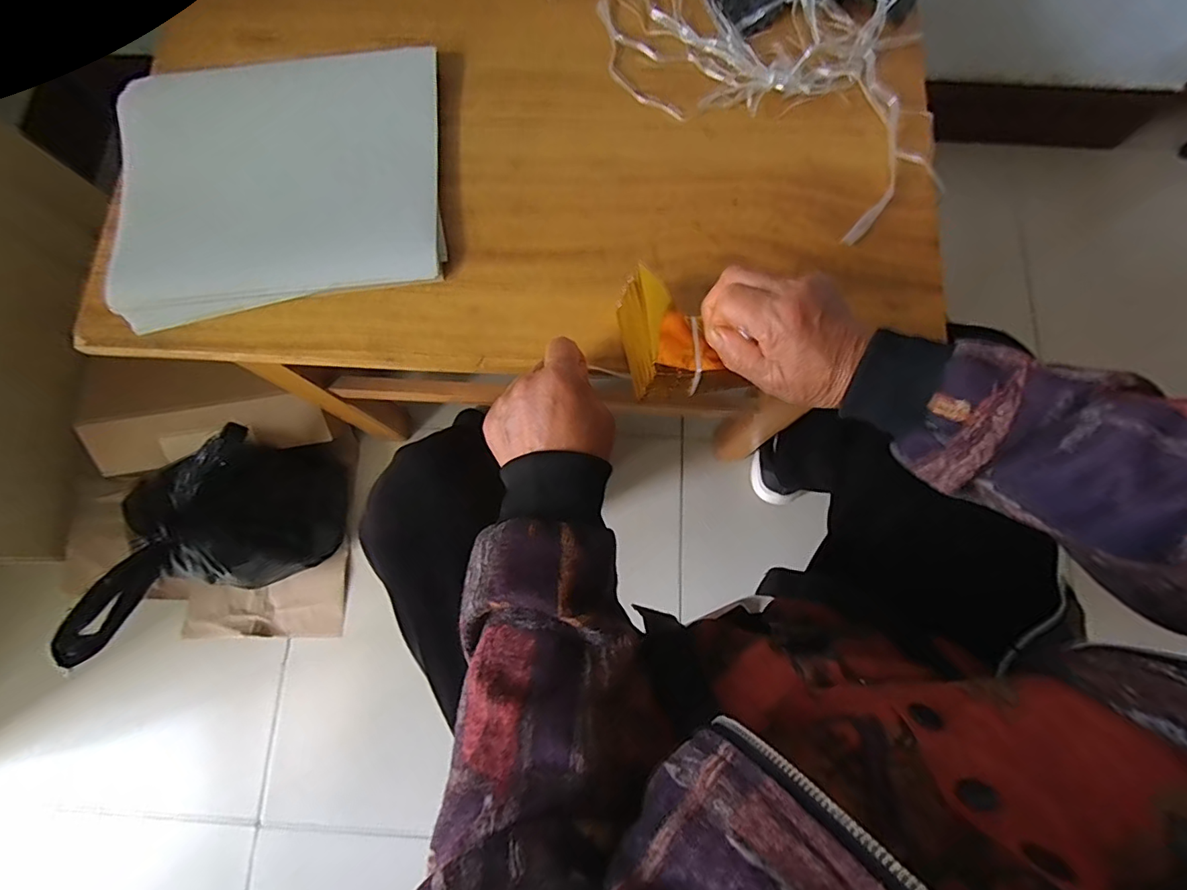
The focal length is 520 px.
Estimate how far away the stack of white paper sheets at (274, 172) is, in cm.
41.9
